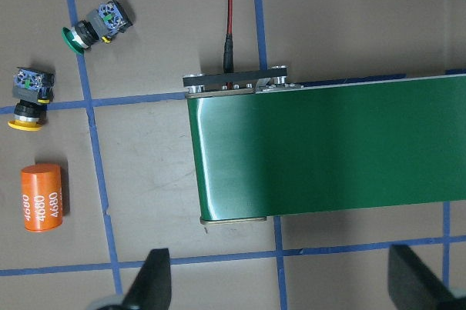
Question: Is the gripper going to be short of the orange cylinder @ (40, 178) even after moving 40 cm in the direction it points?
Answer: no

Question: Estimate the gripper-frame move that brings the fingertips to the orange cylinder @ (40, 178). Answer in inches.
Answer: You'd move 11.2 in to the left, 1.7 in down and 11.6 in forward.

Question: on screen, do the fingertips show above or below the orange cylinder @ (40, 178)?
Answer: In the shot, the fingertips are below the orange cylinder @ (40, 178).

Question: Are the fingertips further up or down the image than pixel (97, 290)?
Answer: The fingertips are further up in the image.

